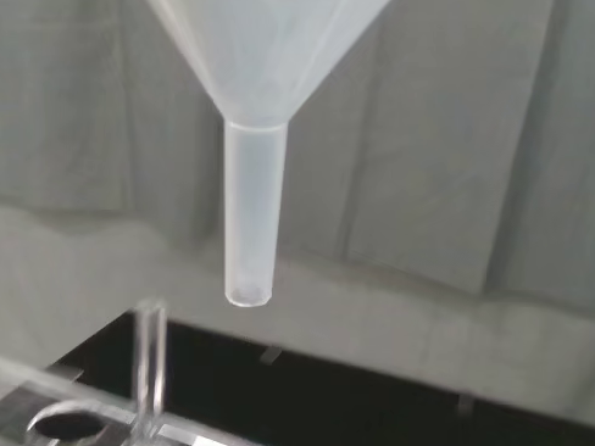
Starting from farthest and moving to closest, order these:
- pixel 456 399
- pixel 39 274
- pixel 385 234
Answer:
1. pixel 39 274
2. pixel 385 234
3. pixel 456 399

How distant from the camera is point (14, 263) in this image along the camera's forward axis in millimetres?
1405

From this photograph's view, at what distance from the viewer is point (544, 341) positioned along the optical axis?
1.16 metres

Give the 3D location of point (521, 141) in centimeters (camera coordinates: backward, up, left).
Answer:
(-98.6, 10.9, -29.9)

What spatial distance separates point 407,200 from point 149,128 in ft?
1.37

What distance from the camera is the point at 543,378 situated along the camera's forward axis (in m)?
1.19

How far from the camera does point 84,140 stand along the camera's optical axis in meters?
1.22

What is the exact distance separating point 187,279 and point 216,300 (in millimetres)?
61

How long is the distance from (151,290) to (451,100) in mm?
633

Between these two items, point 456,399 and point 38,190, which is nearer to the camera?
point 456,399

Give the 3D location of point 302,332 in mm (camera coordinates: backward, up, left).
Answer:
(-1257, -185, -9)

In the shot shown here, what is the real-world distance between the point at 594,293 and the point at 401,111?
381 millimetres

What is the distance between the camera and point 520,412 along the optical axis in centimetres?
86.9

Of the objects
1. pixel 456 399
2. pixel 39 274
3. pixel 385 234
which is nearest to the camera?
pixel 456 399

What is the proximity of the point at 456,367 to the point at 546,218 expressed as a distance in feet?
1.06

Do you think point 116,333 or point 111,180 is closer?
point 116,333

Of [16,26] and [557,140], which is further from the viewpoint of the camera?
[16,26]

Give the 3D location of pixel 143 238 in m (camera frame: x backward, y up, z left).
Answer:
(-1.277, -0.026, 0.260)

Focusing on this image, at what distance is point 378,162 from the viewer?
1.05m

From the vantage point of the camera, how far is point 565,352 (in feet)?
3.81

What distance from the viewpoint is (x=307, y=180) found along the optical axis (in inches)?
42.88

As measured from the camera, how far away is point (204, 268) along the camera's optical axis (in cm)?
126.2

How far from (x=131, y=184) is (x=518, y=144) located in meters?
0.61
